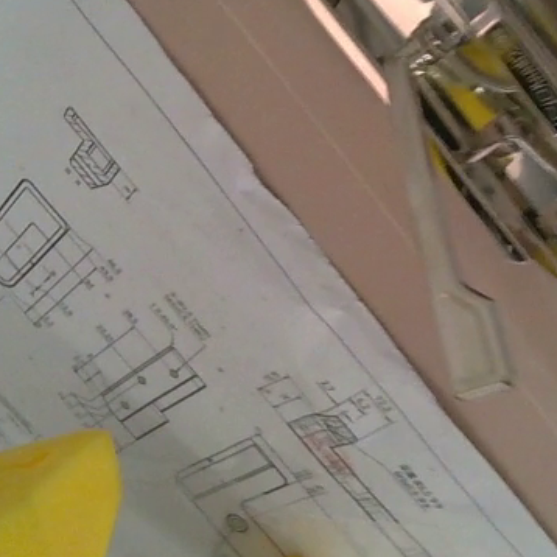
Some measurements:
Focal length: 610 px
1. What's the spacing between the jaw tips and the card seen at (473, 335)?
0.027 metres
